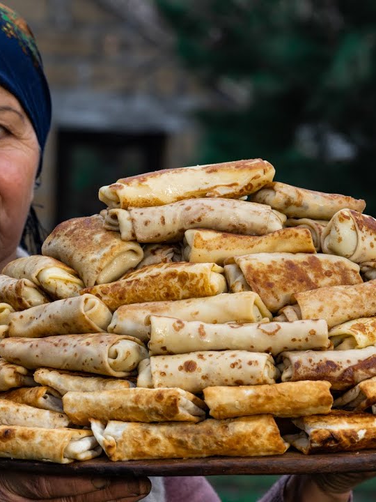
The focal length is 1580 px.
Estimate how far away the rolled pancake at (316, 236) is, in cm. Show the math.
Opposite edges: (285, 223), (328, 222)
Actual span ≈ 2.9 cm
Span in pixels = √((328 − 285)² + (223 − 222)²) = 43 px
Distance from the camera = focal length × actual span / span in pixels = 1580 × 2.9 / 43 = 106.6 cm
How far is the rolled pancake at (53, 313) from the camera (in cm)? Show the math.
Opposite edges: (8, 321), (111, 312)
Actual span ≈ 6.6 cm
Span in pixels = √((111 − 8)² + (321 − 312)²) = 103 px
Distance from the camera = focal length × actual span / span in pixels = 1580 × 6.6 / 103 = 101.2 cm
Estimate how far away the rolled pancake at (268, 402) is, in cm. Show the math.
Opposite edges: (205, 404), (332, 396)
Actual span ≈ 7.7 cm
Span in pixels = √((332 − 205)² + (404 − 396)²) = 127 px
Distance from the camera = focal length × actual span / span in pixels = 1580 × 7.7 / 127 = 95.8 cm
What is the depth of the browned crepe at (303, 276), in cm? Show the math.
Opposite edges: (233, 259), (362, 281)
Actual span ≈ 8.3 cm
Span in pixels = √((362 − 233)² + (281 − 259)²) = 131 px
Distance from the camera = focal length × actual span / span in pixels = 1580 × 8.3 / 131 = 100.1 cm
